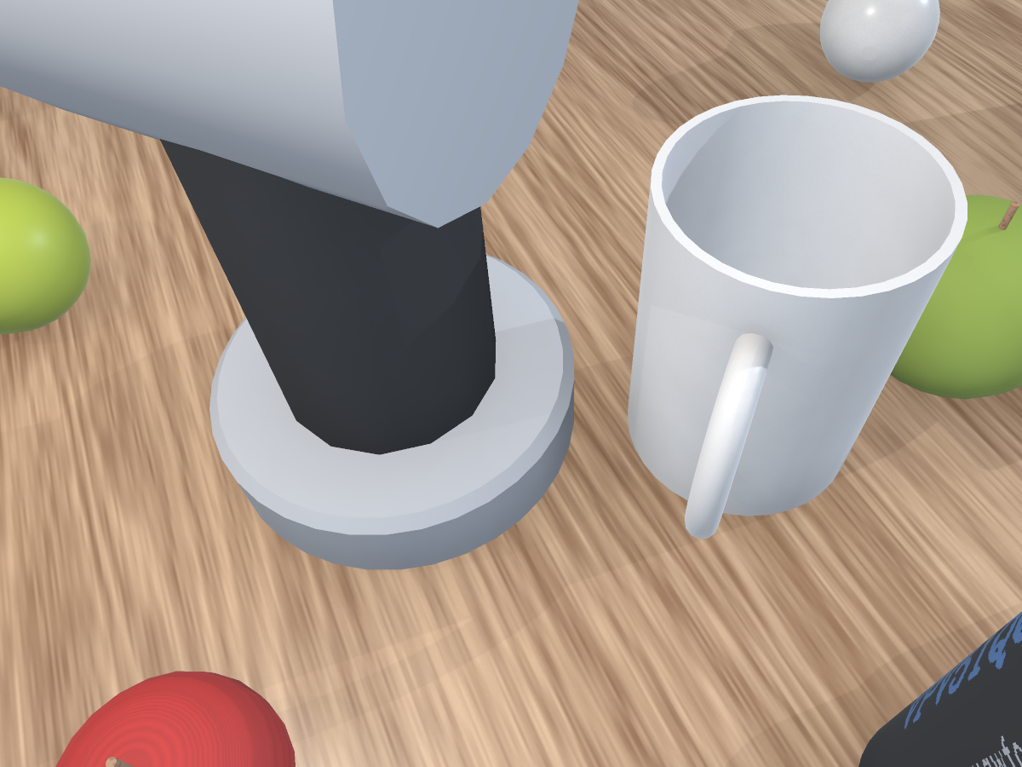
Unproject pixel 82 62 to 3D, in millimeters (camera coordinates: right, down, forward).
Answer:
(-81, -61, 153)

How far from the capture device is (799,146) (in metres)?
0.255

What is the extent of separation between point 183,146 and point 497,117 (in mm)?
70

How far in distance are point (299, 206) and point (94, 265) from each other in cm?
25.0

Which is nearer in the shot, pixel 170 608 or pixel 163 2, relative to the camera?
pixel 163 2

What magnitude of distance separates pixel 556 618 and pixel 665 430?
0.237 ft

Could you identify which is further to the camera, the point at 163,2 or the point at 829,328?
the point at 829,328

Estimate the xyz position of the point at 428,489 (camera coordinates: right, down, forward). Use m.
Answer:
(-0.026, 0.034, 0.262)

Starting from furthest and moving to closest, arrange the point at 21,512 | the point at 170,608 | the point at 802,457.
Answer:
the point at 21,512, the point at 170,608, the point at 802,457

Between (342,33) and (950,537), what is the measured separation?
258 mm

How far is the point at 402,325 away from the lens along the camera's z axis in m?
0.224

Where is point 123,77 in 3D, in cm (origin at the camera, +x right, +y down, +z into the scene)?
(-7.2, -5.7, 15.1)

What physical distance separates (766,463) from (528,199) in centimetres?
19.1

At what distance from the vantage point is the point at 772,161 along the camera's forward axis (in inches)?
10.29

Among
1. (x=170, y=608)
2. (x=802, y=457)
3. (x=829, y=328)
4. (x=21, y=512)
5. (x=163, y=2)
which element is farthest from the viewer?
(x=21, y=512)

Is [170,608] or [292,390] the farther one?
[170,608]

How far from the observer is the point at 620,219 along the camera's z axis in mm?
382

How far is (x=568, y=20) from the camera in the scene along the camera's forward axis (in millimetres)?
197

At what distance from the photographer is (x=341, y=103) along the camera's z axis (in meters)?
0.128

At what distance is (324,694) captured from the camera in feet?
0.852

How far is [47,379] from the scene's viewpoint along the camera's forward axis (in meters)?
0.344

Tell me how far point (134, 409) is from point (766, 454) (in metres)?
0.247

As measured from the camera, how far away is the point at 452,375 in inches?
10.04
